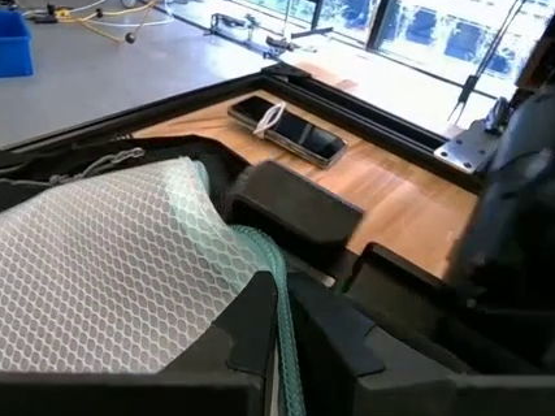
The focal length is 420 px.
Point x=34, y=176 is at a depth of 38.6 centimetres.
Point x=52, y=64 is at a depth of 228.3 centimetres.
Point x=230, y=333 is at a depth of 7.1 centimetres.
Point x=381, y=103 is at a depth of 69.8 centimetres.
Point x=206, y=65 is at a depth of 265.7 centimetres.
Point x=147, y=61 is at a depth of 254.4 centimetres.
